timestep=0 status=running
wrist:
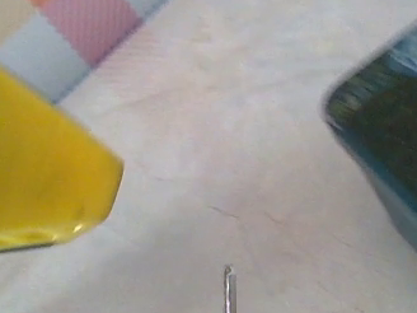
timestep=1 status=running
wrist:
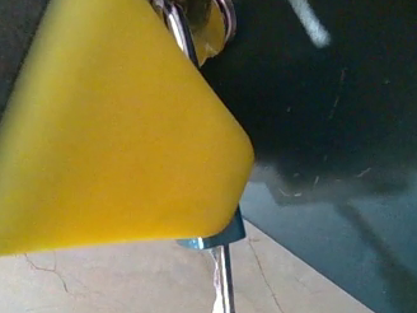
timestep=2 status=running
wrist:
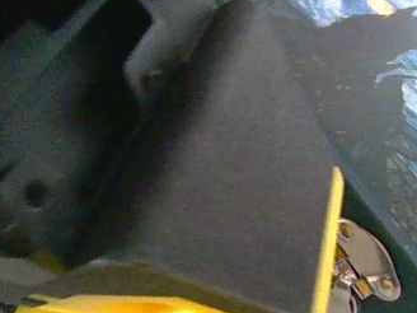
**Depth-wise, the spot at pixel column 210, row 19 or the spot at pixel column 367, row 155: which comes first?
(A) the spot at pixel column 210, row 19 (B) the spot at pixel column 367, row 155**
A

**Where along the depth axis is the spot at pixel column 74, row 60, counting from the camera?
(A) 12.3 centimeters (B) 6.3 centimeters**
B

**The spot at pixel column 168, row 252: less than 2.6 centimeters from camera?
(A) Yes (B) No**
B

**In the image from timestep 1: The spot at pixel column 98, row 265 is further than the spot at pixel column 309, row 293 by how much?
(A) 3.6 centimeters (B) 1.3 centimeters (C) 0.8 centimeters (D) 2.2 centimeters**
A

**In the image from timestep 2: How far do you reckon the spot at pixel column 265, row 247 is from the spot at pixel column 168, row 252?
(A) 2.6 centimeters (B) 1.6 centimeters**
B

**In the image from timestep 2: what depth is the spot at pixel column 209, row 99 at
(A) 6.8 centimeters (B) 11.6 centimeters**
A

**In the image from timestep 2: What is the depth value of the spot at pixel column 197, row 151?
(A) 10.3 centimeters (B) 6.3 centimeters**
B

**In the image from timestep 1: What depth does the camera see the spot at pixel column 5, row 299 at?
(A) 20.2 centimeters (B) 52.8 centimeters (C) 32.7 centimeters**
A

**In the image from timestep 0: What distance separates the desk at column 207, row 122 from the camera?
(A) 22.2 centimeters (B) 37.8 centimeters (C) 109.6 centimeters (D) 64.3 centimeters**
B

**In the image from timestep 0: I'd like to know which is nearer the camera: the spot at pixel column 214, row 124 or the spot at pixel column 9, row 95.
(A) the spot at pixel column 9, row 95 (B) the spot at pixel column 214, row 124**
A

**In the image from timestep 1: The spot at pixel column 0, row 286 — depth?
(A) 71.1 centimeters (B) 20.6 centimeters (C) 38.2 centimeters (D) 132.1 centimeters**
B

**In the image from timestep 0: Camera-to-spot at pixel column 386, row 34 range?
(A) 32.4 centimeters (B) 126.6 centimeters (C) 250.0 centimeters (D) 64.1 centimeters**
A

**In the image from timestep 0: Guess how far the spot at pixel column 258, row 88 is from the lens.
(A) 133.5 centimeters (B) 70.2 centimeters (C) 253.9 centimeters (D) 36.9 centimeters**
D

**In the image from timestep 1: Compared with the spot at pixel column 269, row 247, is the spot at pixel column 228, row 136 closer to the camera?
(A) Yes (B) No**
A

